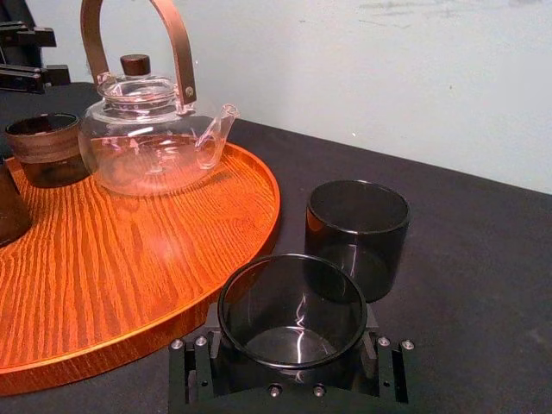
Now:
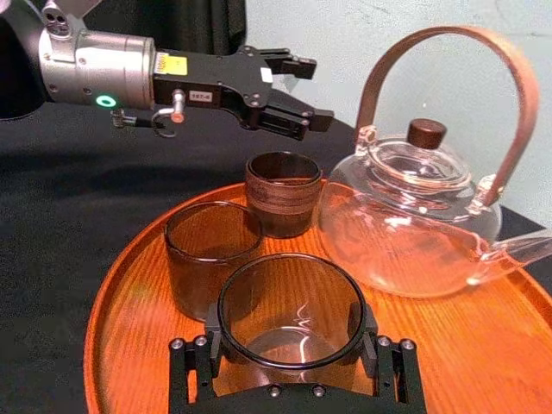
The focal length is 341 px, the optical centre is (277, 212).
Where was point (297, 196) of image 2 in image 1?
[56, 142]
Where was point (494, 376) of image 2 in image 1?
[218, 220]
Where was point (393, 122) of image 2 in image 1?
hidden
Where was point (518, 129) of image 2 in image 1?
[172, 40]
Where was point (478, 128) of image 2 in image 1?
[234, 70]
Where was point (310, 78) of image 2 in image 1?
[55, 45]
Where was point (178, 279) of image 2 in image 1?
out of view
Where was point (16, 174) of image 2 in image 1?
out of view
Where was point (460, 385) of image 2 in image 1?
[191, 232]
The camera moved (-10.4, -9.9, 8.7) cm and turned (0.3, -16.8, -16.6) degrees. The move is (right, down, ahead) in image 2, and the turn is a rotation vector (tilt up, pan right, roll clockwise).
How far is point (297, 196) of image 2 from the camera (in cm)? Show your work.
Same point in image 1: (56, 142)
Lens distortion: small
With the camera's turn undone = (56, 142) rotated by (-0.3, 16.8, 16.6) degrees = (201, 112)
Parallax in x = 201 - 297 = -96 px
Pixels from centre = 201 - 277 = -76 px
Depth = (focal length × move right - pixels from centre × move ahead) / parallax = (341 × (-10.4) - (-76) × 8.7) / (-96) = (-3546.4 - (-661.2)) / (-96) = -2885.2 / (-96) = 30.1 cm
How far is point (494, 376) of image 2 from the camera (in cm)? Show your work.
Same point in image 1: (218, 220)
Lens distortion: small
With the camera's turn undone = (218, 220) rotated by (-0.3, 16.8, 16.6) degrees = (317, 219)
Parallax in x = 317 - 494 = -177 px
Pixels from centre = 317 - 277 = 40 px
Depth = (focal length × move right - pixels from centre × move ahead) / parallax = (341 × (-10.4) - 40 × 8.7) / (-177) = (-3546.4 - 348) / (-177) = -3894.4 / (-177) = 22.0 cm
